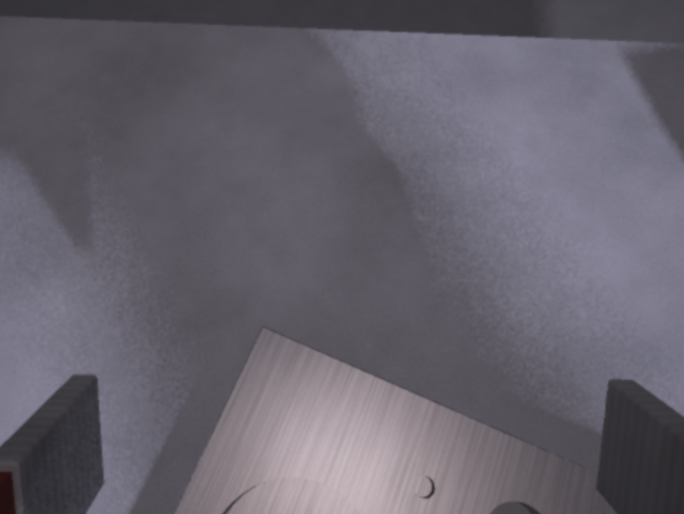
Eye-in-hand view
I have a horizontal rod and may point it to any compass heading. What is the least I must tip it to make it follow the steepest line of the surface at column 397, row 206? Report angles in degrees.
0
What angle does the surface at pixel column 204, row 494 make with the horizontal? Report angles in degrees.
0
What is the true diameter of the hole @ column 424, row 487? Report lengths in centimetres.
0.6
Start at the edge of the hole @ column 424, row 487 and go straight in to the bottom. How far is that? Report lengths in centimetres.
0.6
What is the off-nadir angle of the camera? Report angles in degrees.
20
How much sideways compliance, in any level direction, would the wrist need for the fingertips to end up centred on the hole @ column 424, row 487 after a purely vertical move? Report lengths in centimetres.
2.4
